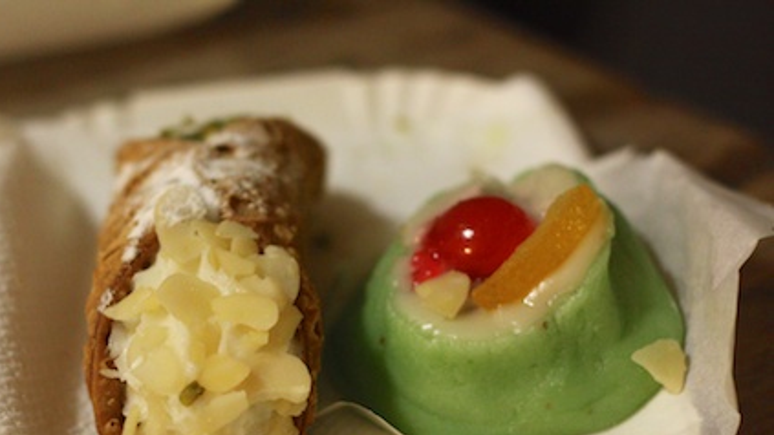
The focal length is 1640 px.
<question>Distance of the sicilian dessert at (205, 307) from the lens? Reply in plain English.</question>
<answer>Measured from the camera, the sicilian dessert at (205, 307) is 30.5 centimetres away.</answer>
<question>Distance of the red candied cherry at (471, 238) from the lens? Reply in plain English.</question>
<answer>Measured from the camera, the red candied cherry at (471, 238) is 33.1 centimetres away.</answer>
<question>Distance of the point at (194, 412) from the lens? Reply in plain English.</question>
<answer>Measured from the camera, the point at (194, 412) is 30.3 centimetres away.</answer>
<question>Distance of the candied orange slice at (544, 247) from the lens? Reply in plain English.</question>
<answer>Measured from the camera, the candied orange slice at (544, 247) is 32.8 centimetres away.</answer>
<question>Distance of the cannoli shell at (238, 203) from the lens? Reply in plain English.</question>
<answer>Measured from the camera, the cannoli shell at (238, 203) is 33.7 centimetres away.</answer>
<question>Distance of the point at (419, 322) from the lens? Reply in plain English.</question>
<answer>Measured from the camera, the point at (419, 322) is 33.1 centimetres away.</answer>
